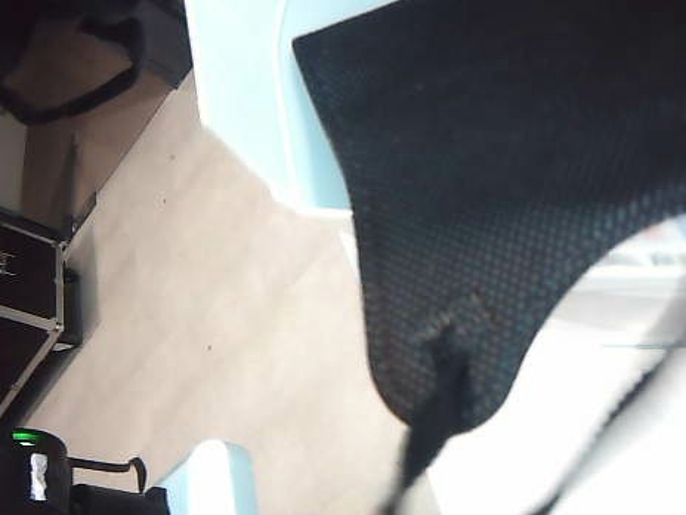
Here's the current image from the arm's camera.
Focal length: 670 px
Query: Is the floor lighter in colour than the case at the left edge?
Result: Yes, it's lighter.
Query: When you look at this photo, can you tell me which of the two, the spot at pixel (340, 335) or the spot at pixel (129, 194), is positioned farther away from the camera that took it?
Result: The spot at pixel (129, 194).
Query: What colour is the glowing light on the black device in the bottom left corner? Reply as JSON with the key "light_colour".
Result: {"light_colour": "green"}
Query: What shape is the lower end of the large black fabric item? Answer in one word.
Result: Rounded
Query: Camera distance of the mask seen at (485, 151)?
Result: I'd say 0.12 m.
